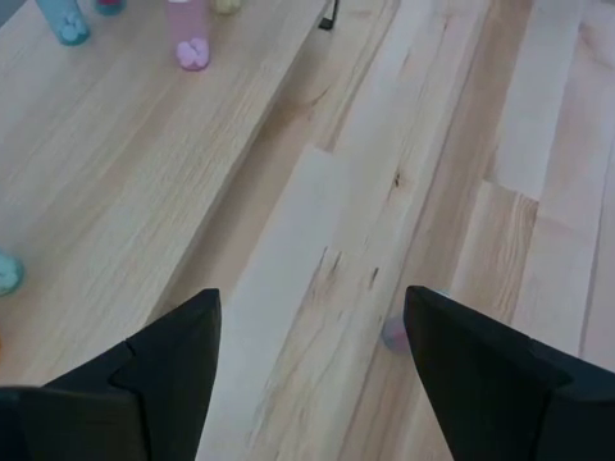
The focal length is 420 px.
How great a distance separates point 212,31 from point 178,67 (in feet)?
0.13

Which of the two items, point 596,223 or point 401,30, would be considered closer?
point 596,223

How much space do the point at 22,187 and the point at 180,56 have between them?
0.420ft

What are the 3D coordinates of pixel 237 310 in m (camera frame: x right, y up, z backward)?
(-0.045, -0.051, -0.263)

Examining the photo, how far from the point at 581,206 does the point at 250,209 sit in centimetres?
24.3

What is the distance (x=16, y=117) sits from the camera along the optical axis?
0.810ft

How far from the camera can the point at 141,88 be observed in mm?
265

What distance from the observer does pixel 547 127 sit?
13.64 inches

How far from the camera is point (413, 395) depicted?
10.08 inches

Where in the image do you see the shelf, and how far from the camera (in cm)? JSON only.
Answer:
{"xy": [117, 153], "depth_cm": 24.6}

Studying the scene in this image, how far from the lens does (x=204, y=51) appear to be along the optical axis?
0.882ft

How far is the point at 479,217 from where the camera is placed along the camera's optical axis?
308 millimetres

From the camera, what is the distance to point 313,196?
300 millimetres

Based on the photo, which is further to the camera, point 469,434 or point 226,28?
point 226,28

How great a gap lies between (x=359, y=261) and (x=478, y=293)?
0.08 meters

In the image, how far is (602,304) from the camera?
0.29 m

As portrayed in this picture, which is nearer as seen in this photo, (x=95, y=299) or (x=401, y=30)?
(x=95, y=299)

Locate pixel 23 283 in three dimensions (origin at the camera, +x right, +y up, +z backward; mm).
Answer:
(-153, -29, -210)
